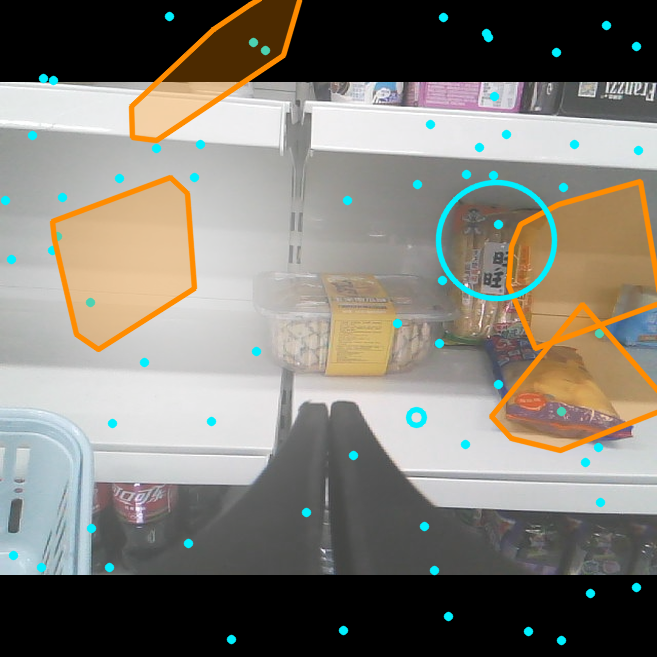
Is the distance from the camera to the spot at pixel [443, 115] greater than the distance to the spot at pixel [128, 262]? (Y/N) N.
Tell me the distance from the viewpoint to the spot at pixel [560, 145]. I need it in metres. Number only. 0.347
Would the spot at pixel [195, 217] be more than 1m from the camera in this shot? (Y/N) N.
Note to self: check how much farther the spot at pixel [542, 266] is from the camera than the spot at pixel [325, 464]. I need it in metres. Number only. 0.678
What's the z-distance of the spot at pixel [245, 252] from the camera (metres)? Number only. 0.754
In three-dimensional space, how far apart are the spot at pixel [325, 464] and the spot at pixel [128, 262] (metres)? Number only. 0.732
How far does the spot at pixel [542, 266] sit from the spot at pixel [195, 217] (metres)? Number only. 0.523
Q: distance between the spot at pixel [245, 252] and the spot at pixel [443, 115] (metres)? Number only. 0.462
